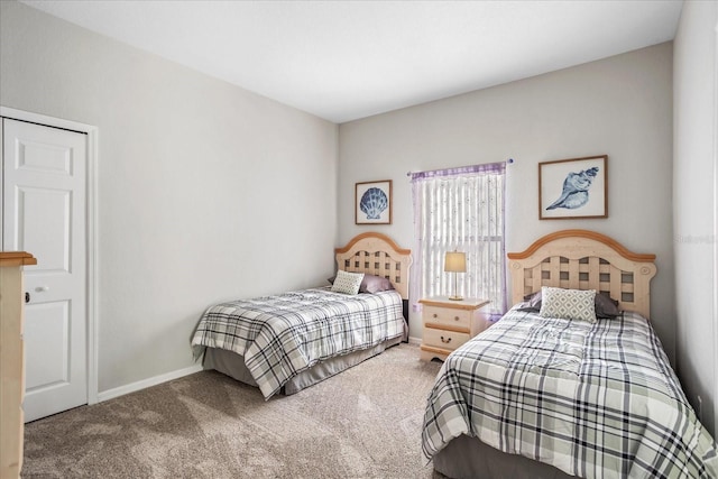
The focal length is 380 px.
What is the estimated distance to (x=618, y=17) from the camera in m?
2.63

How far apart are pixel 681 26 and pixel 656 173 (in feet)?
3.38

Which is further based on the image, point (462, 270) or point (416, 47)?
point (462, 270)

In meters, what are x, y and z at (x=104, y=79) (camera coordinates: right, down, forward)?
(-1.91, -1.21, 2.87)

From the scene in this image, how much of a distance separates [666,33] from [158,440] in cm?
445

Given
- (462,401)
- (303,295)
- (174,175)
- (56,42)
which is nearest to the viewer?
(462,401)

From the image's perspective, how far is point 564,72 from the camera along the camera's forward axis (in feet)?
11.2

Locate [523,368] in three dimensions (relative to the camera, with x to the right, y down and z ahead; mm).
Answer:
(780, 612, 1812)

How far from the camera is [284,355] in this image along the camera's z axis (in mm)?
2855

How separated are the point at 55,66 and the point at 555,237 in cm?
408

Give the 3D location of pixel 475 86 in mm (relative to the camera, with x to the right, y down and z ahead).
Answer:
(1156, -1519, 3801)

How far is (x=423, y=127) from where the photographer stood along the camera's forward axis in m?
4.27

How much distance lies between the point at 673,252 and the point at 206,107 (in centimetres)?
408

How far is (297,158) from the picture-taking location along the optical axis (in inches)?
176

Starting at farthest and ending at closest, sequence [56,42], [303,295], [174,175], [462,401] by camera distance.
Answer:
[303,295] > [174,175] > [56,42] > [462,401]

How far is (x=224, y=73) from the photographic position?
138 inches

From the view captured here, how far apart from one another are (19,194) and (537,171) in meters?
4.00

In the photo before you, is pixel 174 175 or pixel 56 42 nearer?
pixel 56 42

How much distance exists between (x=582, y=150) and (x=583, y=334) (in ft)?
5.68

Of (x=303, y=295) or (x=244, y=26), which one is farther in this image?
(x=303, y=295)

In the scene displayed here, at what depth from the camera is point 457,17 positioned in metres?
2.60

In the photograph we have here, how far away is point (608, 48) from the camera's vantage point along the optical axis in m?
3.05

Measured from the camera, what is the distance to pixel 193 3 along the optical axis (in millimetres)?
2488
